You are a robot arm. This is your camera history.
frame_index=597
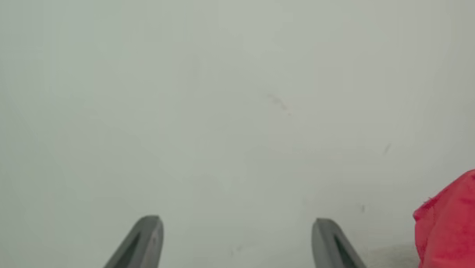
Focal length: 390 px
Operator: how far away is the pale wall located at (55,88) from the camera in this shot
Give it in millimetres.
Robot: 505 mm
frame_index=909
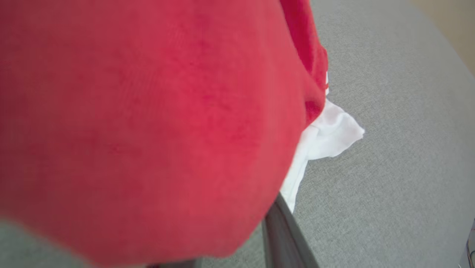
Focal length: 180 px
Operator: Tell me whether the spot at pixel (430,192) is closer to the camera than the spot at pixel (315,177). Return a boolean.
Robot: false
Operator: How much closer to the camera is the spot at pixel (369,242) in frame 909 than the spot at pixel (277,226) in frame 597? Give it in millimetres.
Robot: 452 mm
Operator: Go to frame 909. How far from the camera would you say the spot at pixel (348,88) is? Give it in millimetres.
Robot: 169 mm
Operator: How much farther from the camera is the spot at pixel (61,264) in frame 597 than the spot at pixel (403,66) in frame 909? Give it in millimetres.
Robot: 358 mm
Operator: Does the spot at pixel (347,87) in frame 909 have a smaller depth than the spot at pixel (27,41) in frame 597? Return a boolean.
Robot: true
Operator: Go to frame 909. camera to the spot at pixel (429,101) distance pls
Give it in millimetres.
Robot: 201 mm
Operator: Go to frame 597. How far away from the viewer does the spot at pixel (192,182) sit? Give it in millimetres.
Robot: 548 mm
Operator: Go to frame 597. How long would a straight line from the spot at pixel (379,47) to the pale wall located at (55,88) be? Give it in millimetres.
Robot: 419 mm
